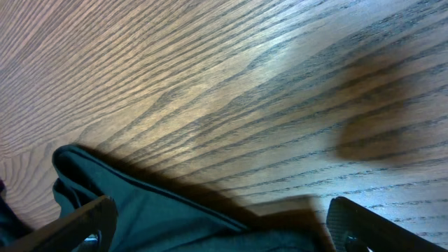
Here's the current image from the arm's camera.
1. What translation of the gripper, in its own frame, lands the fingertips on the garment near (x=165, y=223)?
Left: 2 inches, down: 3 inches and forward: 2 inches.
